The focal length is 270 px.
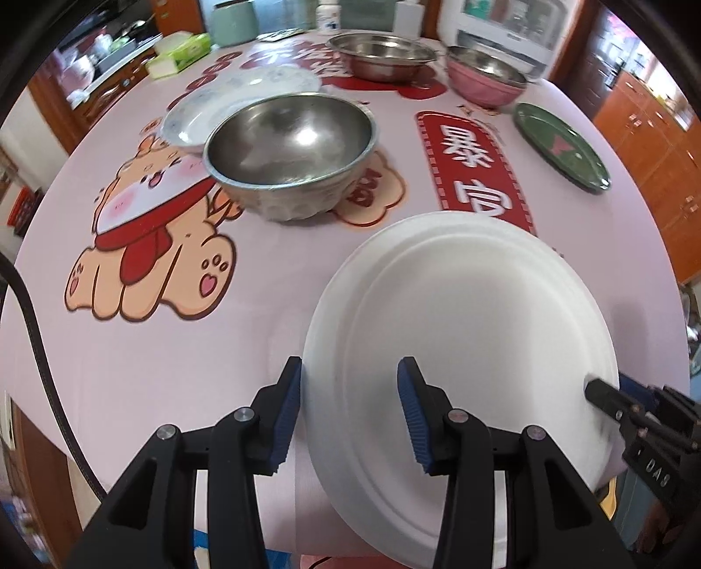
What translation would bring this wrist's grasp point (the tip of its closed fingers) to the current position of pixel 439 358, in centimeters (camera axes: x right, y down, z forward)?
(5.3, 0.1, 1.7)

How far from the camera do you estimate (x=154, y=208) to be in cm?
18.9

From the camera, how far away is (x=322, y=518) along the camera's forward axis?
0.382ft

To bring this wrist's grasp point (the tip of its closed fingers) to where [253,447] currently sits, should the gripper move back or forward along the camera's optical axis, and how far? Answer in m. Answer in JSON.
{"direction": "back", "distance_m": 0.064}

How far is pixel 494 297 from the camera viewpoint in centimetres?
16.1

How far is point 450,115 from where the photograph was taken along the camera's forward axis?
0.822ft

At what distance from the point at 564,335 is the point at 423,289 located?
121 mm

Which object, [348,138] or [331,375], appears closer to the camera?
[331,375]

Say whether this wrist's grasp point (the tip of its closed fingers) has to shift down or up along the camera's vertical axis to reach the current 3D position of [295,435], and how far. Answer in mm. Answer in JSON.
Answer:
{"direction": "down", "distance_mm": 43}

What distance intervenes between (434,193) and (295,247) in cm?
11.9

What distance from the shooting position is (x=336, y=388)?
0.118 m

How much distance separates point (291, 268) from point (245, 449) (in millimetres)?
124

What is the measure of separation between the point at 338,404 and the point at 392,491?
0.061 meters

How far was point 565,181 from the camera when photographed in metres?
0.226

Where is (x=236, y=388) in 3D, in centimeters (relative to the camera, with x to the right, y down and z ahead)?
(-6.6, 5.4, 14.3)

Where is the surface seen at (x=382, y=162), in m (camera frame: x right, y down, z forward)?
(0.029, -0.115, 0.210)

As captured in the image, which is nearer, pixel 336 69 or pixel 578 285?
pixel 578 285

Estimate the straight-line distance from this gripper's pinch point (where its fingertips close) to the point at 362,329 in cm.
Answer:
2.1

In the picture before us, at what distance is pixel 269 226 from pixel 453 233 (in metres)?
0.126

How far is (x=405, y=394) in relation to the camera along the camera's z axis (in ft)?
0.341

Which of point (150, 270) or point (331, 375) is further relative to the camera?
point (150, 270)

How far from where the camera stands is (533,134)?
23.1 cm

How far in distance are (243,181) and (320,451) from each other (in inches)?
6.17

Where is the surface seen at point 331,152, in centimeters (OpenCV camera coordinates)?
(-1.2, -9.8, 16.5)

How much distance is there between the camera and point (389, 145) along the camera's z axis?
0.720 ft

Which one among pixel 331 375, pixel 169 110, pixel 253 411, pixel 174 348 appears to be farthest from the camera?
pixel 169 110

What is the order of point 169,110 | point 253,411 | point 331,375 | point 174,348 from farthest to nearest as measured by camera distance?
point 169,110
point 174,348
point 331,375
point 253,411
